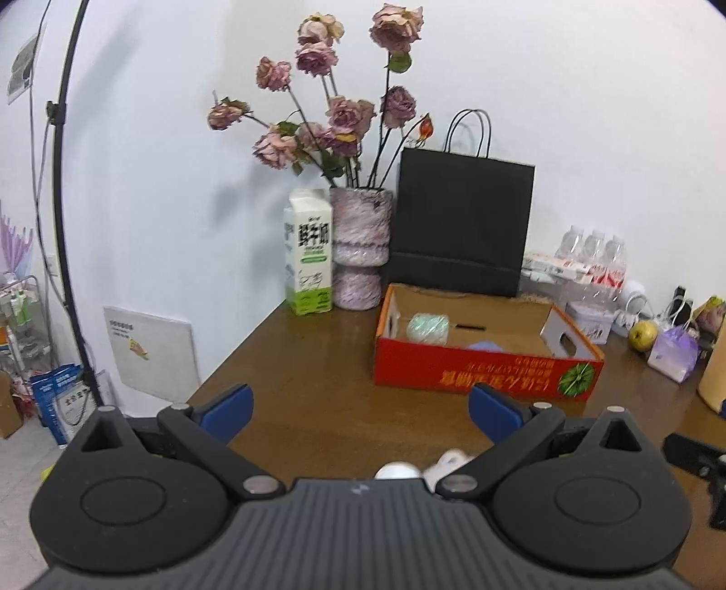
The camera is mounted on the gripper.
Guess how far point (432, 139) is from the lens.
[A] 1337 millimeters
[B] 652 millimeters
B
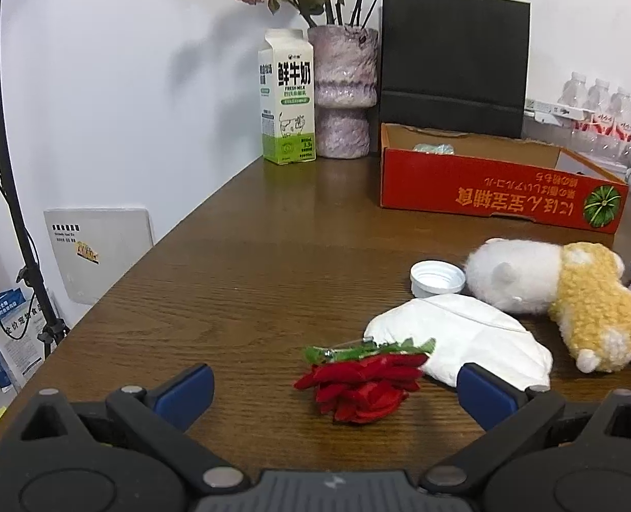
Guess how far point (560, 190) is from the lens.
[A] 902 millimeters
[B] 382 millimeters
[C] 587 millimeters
B
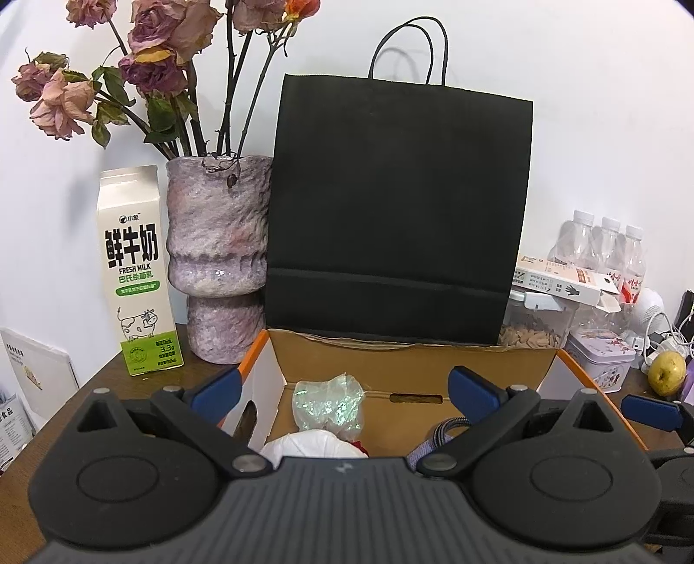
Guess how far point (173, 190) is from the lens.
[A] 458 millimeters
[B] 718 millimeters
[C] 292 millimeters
C
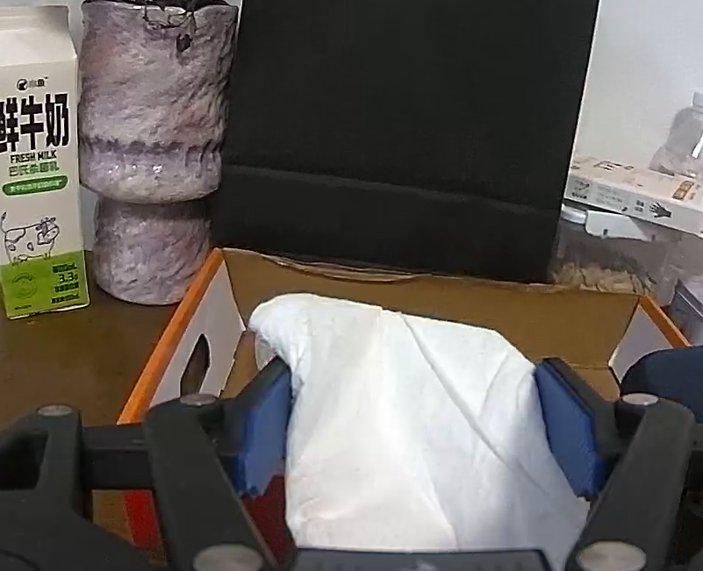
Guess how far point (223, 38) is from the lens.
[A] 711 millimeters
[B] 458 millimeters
B
